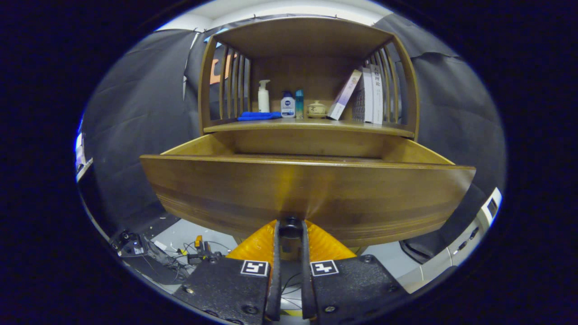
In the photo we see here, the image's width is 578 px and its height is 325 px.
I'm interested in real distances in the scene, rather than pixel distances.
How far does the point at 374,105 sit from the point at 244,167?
1.592 feet

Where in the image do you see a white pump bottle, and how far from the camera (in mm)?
(263, 97), 519 mm

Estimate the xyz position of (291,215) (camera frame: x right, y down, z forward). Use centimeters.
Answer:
(-0.1, 5.7, 13.2)

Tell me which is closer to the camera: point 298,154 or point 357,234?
point 357,234

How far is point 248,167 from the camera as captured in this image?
0.115 meters

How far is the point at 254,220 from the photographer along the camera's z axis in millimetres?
142

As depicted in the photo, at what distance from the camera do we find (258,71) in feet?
1.746

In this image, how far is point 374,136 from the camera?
0.373 metres

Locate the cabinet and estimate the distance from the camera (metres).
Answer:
[307,81], 0.539 metres

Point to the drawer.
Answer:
(409,153)

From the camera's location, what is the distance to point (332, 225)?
132mm

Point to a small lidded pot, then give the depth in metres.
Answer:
[317, 108], 0.515 metres

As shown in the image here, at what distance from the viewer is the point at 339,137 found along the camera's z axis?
39.3cm

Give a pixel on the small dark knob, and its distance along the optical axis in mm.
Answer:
[291, 227], 116 mm

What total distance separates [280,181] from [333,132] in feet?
1.047

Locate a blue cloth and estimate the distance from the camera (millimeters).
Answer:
(258, 116), 491 millimeters

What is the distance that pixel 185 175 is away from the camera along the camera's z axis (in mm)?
131

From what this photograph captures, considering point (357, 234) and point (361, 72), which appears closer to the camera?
point (357, 234)

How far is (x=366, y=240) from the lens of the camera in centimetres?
13.9

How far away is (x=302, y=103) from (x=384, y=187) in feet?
1.828

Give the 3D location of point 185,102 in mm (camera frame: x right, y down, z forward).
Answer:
(-852, -566, 803)

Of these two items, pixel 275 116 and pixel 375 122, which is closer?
pixel 375 122

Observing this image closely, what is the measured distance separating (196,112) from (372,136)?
1194 mm
